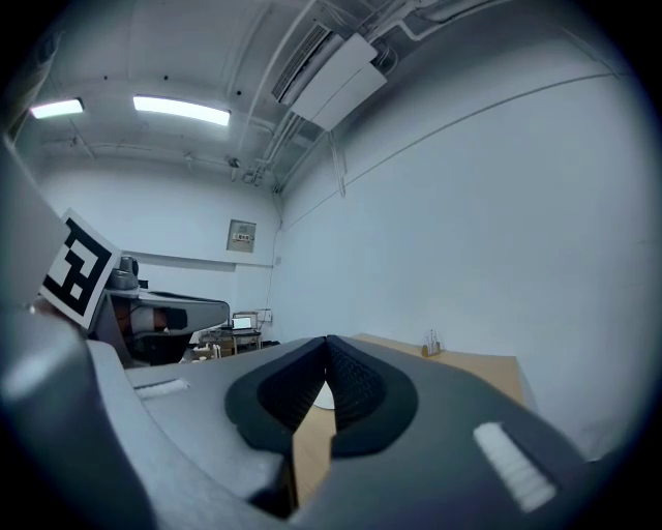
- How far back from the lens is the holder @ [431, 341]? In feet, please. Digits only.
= 2.2
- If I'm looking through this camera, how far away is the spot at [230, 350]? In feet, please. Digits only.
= 5.4
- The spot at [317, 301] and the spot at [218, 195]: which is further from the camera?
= spot at [218, 195]
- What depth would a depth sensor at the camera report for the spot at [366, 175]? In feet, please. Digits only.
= 3.8
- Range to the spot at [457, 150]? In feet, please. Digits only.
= 2.1
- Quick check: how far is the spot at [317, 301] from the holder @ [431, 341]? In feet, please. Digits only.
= 3.6
